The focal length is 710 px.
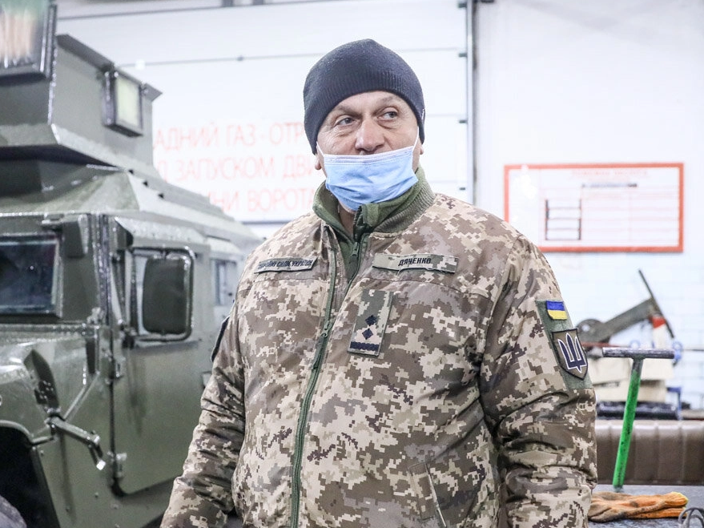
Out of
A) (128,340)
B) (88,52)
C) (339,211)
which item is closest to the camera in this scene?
(339,211)

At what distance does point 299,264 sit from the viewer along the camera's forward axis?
139cm

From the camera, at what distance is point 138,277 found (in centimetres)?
303

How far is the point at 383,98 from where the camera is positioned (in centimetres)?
142

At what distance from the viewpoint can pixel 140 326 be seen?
9.97ft

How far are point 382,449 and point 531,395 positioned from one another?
27 cm

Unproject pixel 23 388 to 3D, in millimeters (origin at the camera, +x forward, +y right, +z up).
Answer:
(2387, -1151, -437)

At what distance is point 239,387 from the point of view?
1.49 m

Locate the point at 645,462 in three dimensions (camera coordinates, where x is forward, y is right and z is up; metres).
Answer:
(3.58, 1.47, -1.00)

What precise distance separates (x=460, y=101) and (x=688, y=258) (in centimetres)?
246

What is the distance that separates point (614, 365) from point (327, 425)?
207 inches

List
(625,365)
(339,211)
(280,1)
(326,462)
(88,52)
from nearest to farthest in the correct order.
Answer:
(326,462), (339,211), (88,52), (625,365), (280,1)

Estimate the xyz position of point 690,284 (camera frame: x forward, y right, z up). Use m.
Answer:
(6.47, 2.98, -0.20)

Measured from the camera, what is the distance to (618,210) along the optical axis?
656 centimetres

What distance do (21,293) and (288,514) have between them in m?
2.02

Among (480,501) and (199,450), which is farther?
(199,450)

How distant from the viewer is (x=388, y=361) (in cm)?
123

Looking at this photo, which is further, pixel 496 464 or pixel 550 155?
pixel 550 155

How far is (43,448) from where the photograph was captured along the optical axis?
8.02 feet

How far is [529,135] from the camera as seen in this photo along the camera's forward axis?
6709 millimetres

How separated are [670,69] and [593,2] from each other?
0.92 metres

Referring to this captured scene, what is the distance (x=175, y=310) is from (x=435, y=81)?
15.2 feet
